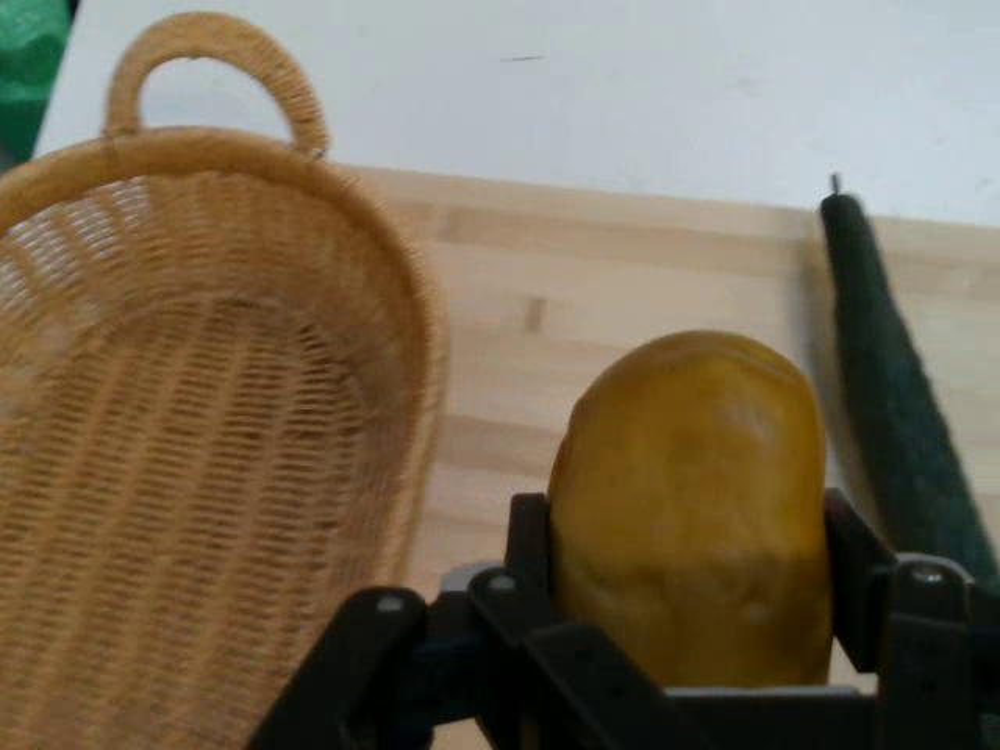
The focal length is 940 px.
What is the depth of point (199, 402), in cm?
44.2
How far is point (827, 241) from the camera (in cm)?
43.5
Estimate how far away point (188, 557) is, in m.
0.405
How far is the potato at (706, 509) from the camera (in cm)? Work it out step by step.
True span: about 4.7 cm
Edge pixels: (550, 516), (823, 505)
Span in the image = sqrt((823 - 550)^2 + (516 - 505)^2) = 273 px
Depth = focal length * true span / span in the image = 940 * 4.7 / 273 = 16.2 cm
